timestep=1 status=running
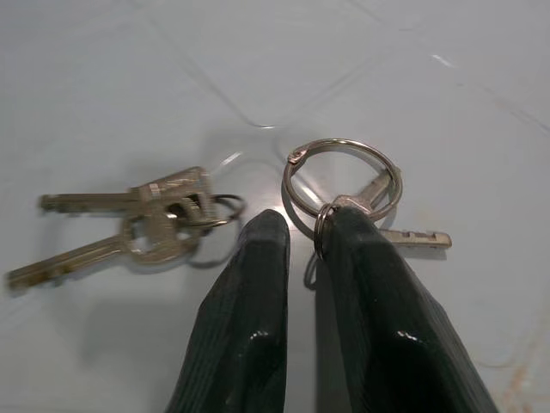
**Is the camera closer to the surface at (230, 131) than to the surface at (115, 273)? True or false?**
false

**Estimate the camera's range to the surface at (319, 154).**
That's 133 mm.

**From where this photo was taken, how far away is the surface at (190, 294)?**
Roughly 104 mm.

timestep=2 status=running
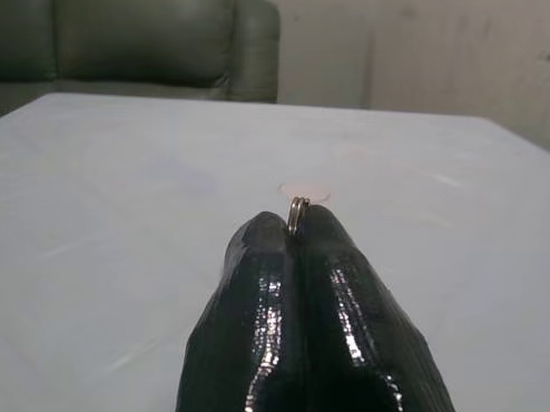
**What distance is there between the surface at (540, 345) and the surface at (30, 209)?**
Just about 350 mm.

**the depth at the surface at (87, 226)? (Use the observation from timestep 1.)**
Roughly 110 mm.

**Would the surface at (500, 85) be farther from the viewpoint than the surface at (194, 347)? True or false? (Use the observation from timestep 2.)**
true

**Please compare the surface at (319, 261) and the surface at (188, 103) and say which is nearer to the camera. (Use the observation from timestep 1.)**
The surface at (319, 261) is nearer the lens.

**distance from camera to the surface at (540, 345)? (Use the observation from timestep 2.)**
Looks like 243 mm.

